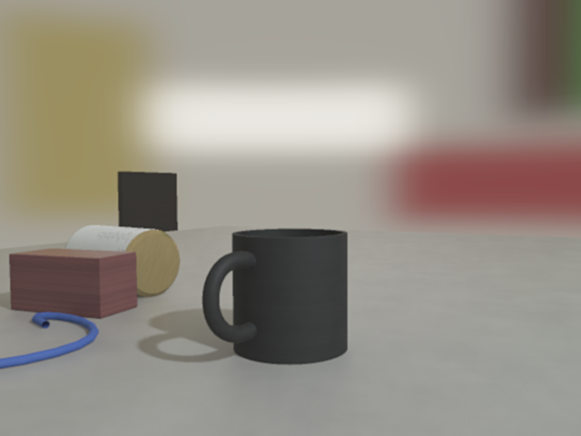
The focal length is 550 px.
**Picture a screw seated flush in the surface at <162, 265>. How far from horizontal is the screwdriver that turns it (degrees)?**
0 deg

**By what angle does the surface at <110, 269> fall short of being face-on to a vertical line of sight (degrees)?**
90 deg

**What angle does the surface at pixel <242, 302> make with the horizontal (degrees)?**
90 deg

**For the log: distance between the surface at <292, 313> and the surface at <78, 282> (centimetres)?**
21.7cm

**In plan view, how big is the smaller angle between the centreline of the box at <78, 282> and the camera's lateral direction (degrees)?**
22 deg

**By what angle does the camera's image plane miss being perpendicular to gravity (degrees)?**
87 deg

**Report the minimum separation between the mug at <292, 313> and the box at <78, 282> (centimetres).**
13.6cm

